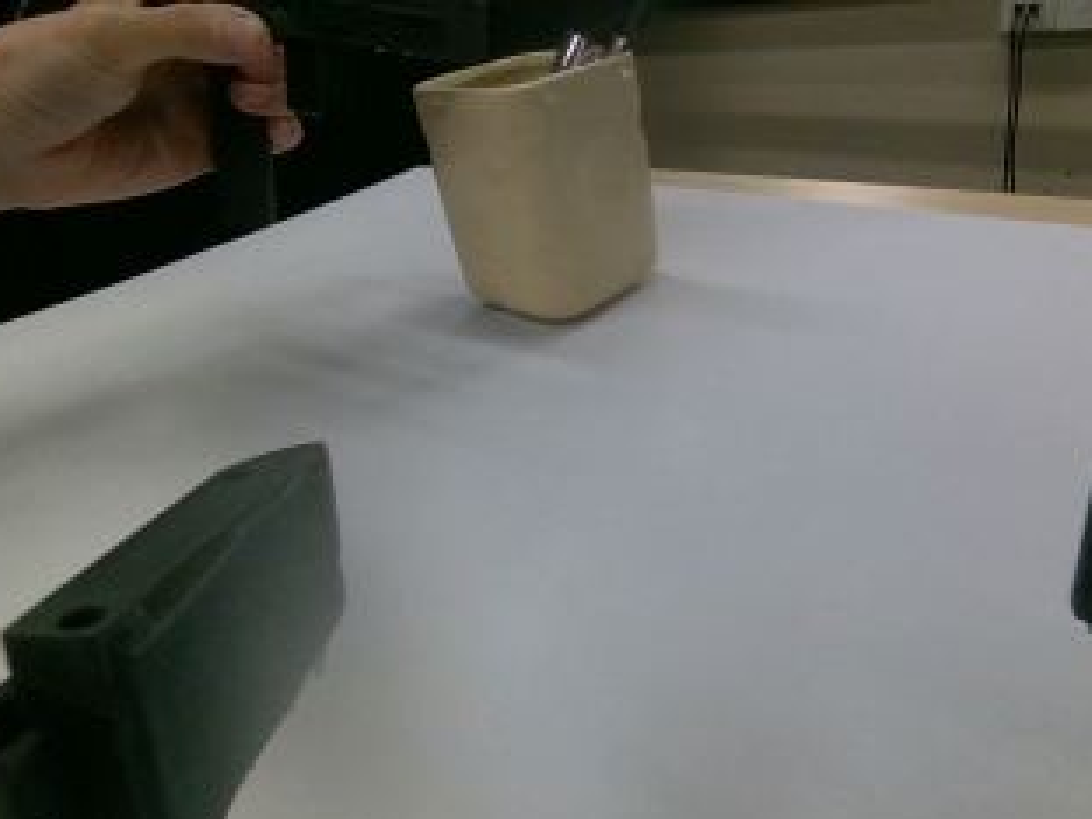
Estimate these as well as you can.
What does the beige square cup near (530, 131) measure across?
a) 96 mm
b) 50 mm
a)
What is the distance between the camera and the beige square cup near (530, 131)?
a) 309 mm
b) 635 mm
a)
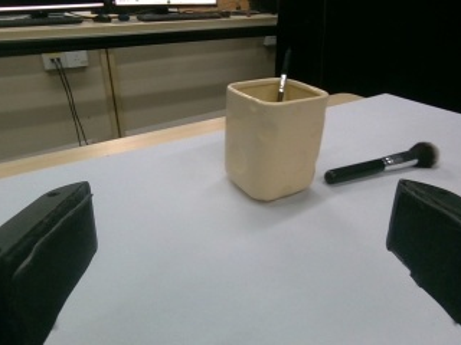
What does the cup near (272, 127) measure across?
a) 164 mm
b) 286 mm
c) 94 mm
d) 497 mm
c)
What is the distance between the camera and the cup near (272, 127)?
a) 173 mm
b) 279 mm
b)
